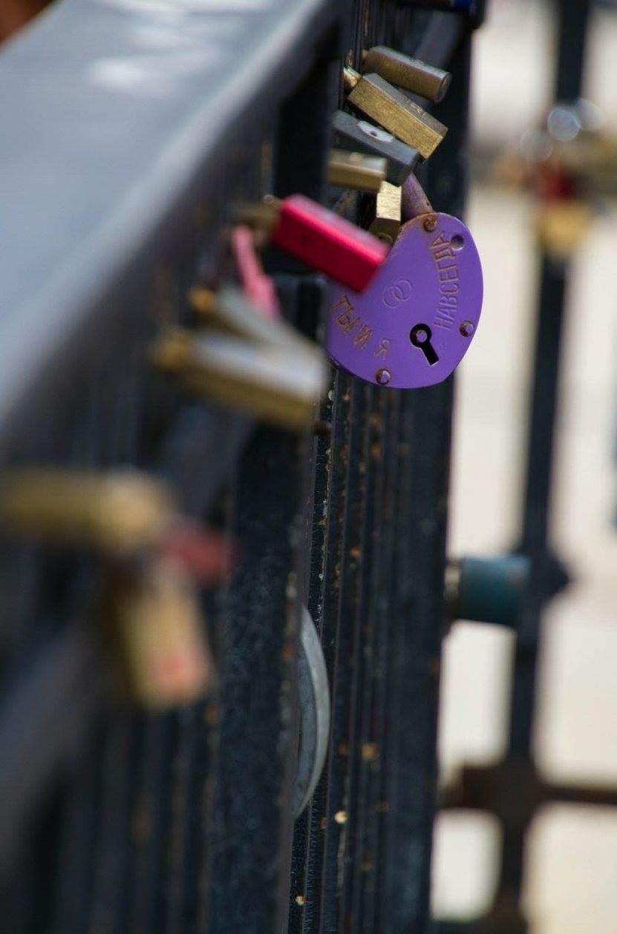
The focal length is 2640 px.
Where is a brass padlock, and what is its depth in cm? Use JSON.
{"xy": [249, 374], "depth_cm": 73.9}
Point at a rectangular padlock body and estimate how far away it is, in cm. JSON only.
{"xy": [328, 242], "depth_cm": 86.6}
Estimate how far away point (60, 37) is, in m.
0.820
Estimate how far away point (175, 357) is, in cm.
73.4
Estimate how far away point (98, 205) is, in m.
0.704
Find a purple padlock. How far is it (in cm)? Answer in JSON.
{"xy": [411, 307], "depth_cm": 109.4}
